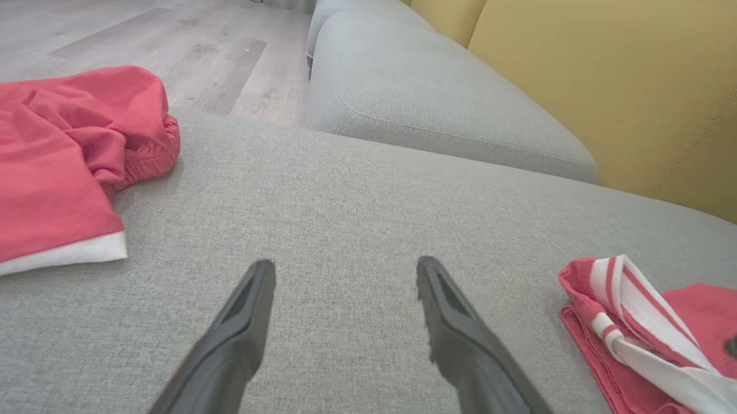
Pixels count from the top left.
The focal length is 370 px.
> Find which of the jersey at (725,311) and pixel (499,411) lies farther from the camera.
the jersey at (725,311)
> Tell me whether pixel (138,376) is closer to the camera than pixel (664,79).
yes
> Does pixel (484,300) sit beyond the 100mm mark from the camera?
yes
